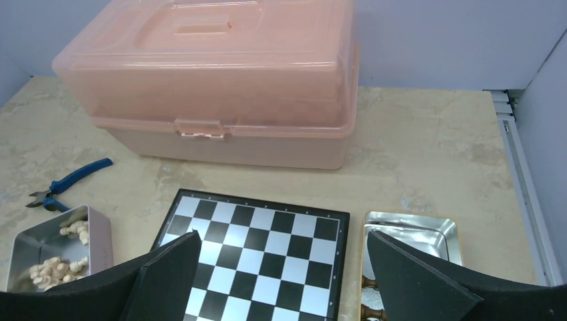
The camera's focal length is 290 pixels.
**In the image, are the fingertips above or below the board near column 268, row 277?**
above

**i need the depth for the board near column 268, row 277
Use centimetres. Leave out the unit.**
38

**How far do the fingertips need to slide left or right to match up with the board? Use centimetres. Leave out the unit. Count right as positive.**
-2

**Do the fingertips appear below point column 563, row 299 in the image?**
no

